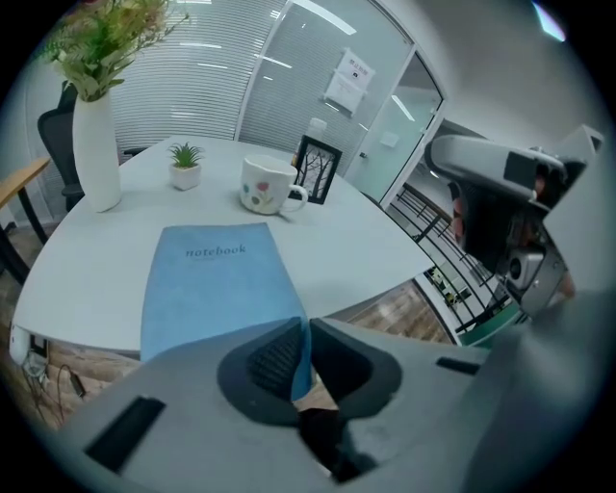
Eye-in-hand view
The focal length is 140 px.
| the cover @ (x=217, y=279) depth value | 14.3 cm |
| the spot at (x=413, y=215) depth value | 211.0 cm |
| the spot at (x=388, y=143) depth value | 168.9 cm |
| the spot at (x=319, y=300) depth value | 18.1 cm |
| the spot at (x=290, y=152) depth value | 107.4 cm |
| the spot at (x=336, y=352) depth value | 7.4 cm |
